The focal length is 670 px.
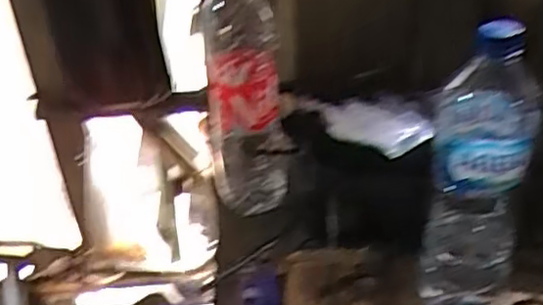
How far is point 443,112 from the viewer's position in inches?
25.69

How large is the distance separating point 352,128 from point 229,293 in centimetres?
24.5

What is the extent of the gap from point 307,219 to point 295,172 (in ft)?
0.24

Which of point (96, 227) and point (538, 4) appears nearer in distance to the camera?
point (538, 4)

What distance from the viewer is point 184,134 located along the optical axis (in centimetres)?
117.1

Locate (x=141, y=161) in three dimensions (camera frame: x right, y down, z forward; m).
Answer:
(-0.310, 0.023, 1.566)

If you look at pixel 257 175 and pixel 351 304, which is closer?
pixel 351 304

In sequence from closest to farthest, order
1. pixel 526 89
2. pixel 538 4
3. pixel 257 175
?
1. pixel 526 89
2. pixel 257 175
3. pixel 538 4

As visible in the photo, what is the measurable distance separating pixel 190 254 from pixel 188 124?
1.045ft

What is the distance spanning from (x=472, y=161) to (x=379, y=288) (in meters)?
0.23

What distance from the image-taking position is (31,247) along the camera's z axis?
135.7cm

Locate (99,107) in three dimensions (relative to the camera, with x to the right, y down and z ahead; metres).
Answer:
(-0.275, -0.072, 1.052)

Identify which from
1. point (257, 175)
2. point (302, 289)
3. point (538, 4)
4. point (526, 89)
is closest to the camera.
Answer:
point (526, 89)

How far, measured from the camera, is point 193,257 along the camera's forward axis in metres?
1.33

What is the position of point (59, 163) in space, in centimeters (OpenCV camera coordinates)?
(-40.9, 2.2, 126.2)

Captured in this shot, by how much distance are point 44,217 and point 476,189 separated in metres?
1.04

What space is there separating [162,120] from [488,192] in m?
0.64

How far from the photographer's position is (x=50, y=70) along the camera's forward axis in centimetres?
106.4

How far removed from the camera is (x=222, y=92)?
2.635ft

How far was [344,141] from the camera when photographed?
0.79 meters

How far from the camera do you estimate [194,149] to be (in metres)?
1.19

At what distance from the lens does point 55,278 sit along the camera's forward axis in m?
1.42
